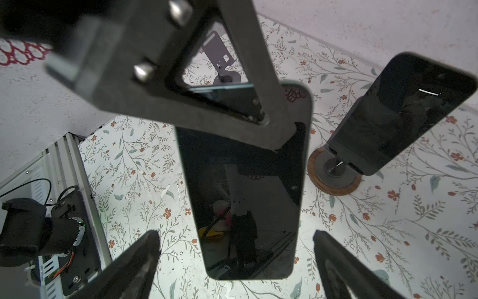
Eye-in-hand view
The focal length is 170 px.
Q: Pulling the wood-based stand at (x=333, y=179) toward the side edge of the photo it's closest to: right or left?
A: right
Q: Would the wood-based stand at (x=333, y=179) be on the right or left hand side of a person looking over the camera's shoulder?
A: right
